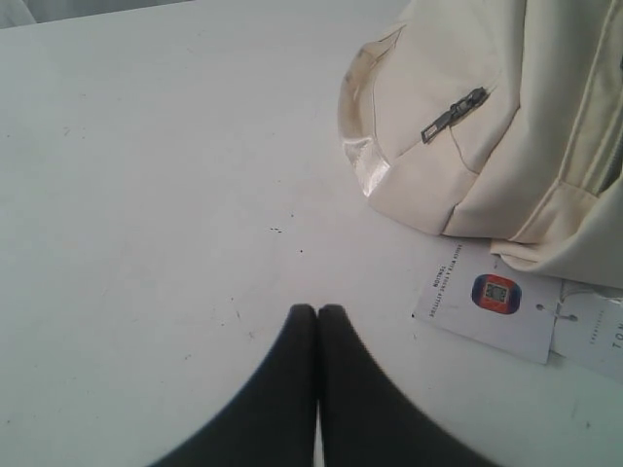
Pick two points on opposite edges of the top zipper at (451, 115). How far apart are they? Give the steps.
Real size ≈ 4.2 cm
Opposite edges: (421, 137), (485, 91)
Size in pixels = √((485 − 421)² + (137 − 91)²) = 79 px
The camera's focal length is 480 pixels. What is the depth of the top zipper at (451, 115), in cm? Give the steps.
Depth = focal length × real size ÷ size in pixels = 480 × 4.2 ÷ 79 = 25.5 cm
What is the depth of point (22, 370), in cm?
26.7
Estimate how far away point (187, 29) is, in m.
0.602
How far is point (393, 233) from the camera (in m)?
0.312
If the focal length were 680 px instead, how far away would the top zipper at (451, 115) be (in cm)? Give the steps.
Depth = focal length × real size ÷ size in pixels = 680 × 4.2 ÷ 79 = 36.2 cm
